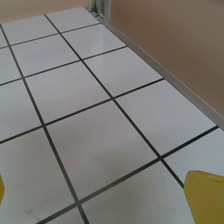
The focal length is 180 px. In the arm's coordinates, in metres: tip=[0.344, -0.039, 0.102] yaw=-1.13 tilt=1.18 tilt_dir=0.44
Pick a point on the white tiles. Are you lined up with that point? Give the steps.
White tiles: pixel (89, 135)
Where the gripper would land, going straight down: (94, 220)
Error right in the picture ≈ -0.003 m
Error up in the picture ≈ 0.089 m
Picture right, in the arm's axes = (cos(yaw), sin(yaw)) = (cos(-1.13), sin(-1.13)) = (0.427, -0.904)
Picture up, in the arm's axes = (-sin(yaw), cos(yaw)) = (0.904, 0.427)
Move = error right × picture right + error up × picture up = -0.003 × (0.427, -0.904) + 0.089 × (0.904, 0.427) = (0.079, 0.041) m
Goal = tip + move = (0.344, -0.039) + (0.079, 0.041) = (0.423, 0.002) m
Distance to move = √(0.079² + 0.041²) = 0.089 m
Lined up (within 0.02 m)? 0.089 ≥ 0.02, so no
